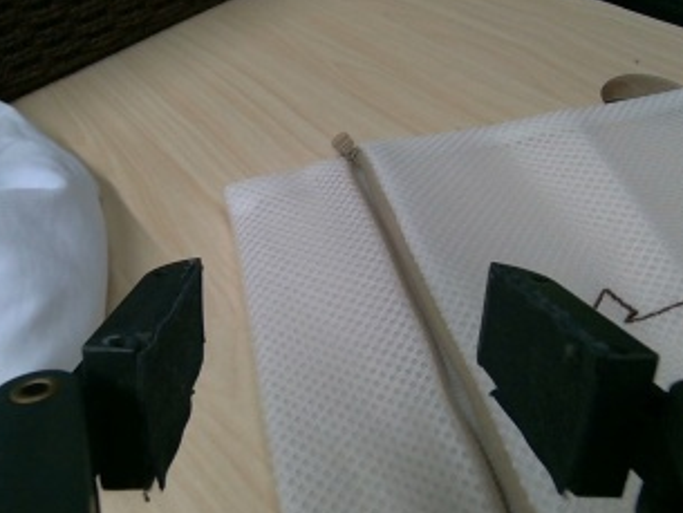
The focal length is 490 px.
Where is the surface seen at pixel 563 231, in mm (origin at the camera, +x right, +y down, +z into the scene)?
(101, -11, 234)

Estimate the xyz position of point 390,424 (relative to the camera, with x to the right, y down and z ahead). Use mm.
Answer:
(18, 62, 181)

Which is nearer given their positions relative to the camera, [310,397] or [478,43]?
[310,397]

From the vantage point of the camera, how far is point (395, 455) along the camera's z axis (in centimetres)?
17.7

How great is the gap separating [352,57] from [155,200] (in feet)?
0.536

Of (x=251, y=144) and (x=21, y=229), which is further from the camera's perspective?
(x=251, y=144)

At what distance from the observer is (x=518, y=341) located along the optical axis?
8.9cm

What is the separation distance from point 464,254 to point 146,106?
21.8cm

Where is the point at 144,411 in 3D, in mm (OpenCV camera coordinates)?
(-28, 22, 66)

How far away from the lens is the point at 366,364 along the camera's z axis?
186mm

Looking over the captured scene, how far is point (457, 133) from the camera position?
272mm

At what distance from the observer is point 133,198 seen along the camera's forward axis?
0.836 feet

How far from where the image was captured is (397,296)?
0.659 feet

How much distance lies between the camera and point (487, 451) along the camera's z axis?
0.170 m

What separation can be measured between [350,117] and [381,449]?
18.8 centimetres

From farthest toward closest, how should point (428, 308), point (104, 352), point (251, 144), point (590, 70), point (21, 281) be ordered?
1. point (590, 70)
2. point (251, 144)
3. point (428, 308)
4. point (21, 281)
5. point (104, 352)

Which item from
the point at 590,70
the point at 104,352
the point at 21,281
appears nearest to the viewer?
the point at 104,352

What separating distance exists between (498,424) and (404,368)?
0.119ft

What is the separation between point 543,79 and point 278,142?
6.42 inches

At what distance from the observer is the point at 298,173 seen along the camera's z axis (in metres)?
0.254

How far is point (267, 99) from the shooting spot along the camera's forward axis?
0.987 ft

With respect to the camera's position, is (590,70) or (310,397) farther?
(590,70)

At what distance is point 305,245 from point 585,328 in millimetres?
157
